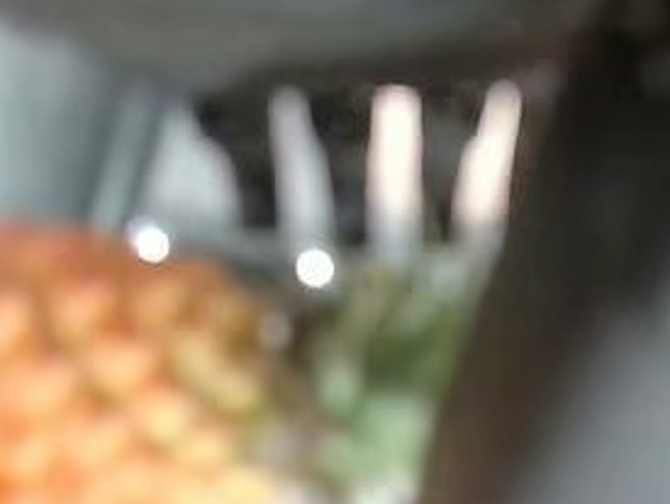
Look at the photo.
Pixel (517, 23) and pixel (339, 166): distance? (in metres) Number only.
0.097
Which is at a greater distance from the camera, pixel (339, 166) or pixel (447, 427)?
pixel (339, 166)
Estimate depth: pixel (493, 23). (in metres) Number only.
0.071
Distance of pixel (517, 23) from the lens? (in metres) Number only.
0.070
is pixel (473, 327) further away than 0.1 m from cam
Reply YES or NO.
NO
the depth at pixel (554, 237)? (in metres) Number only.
0.062
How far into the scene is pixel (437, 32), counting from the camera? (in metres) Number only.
0.074
